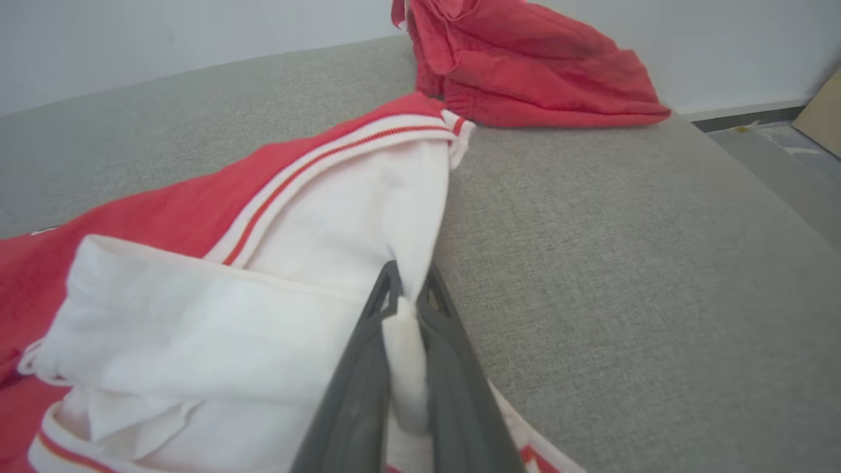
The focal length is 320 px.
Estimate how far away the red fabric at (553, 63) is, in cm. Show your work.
Real size ≈ 14.2 cm
Opposite edges: (418, 63), (641, 63)
Apparent size = 641 − 418 = 223 px
Distance from the camera = focal length × real size / apparent size = 320 × 14.2 / 223 = 20.4 cm
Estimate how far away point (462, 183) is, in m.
0.174
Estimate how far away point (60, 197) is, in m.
0.186
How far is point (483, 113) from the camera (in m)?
0.196
